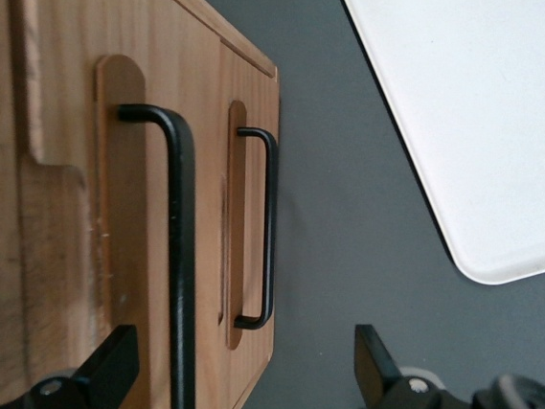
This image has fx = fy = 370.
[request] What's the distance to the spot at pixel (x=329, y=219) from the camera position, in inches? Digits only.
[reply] 16.3
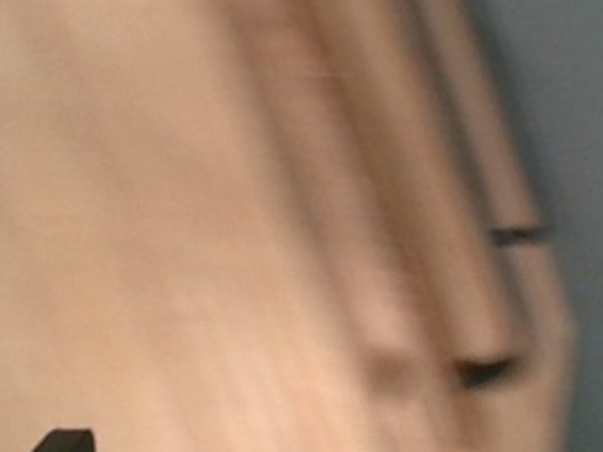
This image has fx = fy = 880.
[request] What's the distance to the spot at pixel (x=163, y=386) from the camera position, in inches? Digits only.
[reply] 10.2
